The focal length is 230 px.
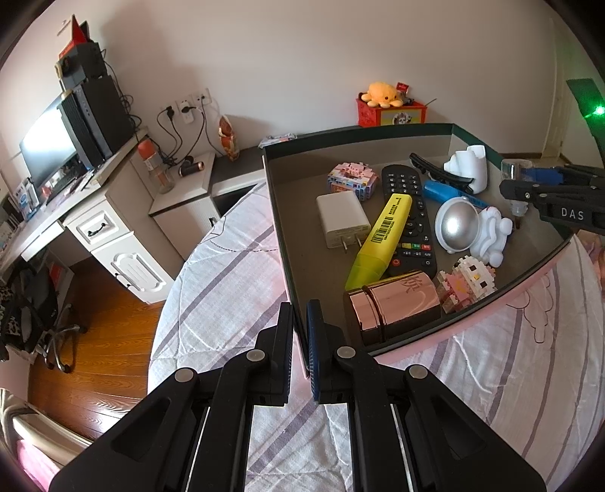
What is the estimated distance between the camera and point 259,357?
7.4cm

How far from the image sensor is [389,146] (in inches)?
10.36

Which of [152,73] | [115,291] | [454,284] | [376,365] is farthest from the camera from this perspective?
[115,291]

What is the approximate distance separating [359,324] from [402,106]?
3.812 ft

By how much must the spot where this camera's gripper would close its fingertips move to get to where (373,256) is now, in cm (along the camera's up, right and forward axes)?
(2.9, 5.7, 3.5)

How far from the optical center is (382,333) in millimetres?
112

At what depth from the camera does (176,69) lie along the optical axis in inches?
28.45

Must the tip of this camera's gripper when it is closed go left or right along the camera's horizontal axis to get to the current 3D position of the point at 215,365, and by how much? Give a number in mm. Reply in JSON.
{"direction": "left", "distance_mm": 60}

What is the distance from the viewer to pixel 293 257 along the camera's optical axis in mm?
201

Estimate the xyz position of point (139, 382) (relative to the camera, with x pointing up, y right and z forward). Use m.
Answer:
(-0.636, -0.747, 0.784)

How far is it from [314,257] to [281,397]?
0.465 ft

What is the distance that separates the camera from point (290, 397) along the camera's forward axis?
0.428 ft

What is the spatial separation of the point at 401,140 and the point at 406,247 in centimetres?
17.0

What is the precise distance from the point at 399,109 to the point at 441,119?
569 mm

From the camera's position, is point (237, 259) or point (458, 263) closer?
point (458, 263)

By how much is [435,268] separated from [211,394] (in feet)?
0.56

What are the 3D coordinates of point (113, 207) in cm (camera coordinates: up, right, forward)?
(14.3, -63.9, 61.8)

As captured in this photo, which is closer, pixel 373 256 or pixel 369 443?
pixel 369 443

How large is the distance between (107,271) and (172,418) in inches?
72.13

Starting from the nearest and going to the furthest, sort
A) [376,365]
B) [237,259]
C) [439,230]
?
[376,365], [439,230], [237,259]

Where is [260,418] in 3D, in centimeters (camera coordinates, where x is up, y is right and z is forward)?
(-11.1, -2.4, 12.2)

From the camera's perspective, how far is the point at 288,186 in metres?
0.27

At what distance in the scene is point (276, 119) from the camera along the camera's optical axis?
1043mm

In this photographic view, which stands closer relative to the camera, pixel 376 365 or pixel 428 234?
pixel 376 365

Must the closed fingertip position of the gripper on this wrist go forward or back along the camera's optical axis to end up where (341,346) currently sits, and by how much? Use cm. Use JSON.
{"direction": "back", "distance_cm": 4.6}

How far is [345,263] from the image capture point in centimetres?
18.9

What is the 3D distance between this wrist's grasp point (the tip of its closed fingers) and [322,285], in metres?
0.05
